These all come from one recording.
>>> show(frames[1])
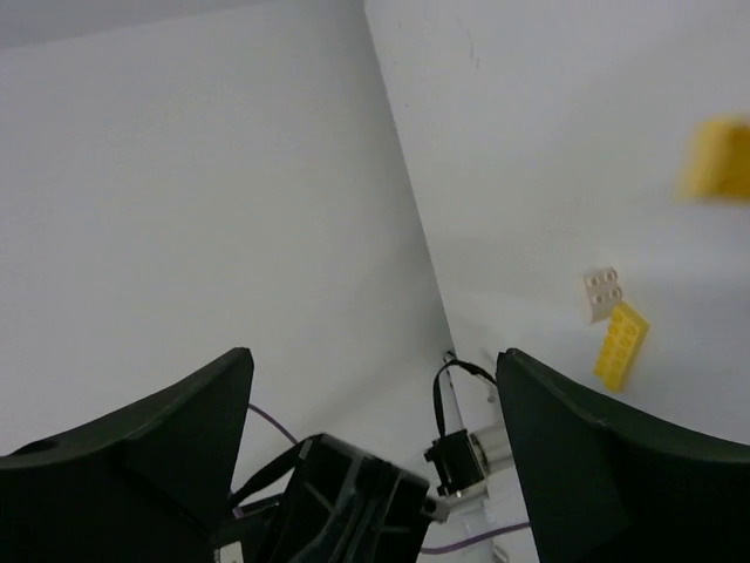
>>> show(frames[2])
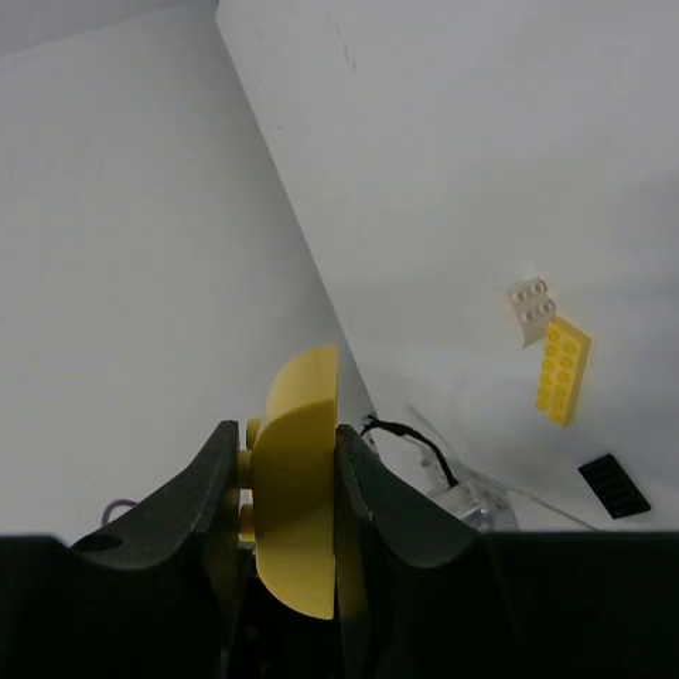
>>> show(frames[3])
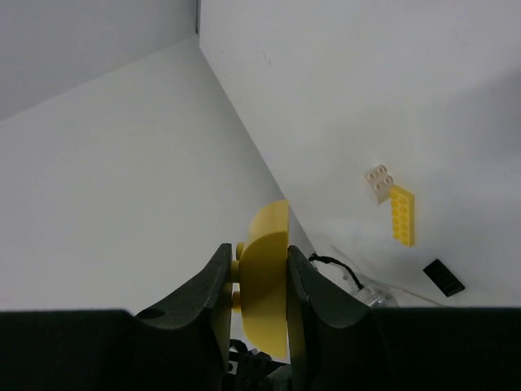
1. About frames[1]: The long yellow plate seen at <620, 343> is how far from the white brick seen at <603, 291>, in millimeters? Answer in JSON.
{"estimate_mm": 50}
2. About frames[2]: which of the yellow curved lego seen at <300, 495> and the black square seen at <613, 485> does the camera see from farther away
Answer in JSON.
{"estimate": "black square"}
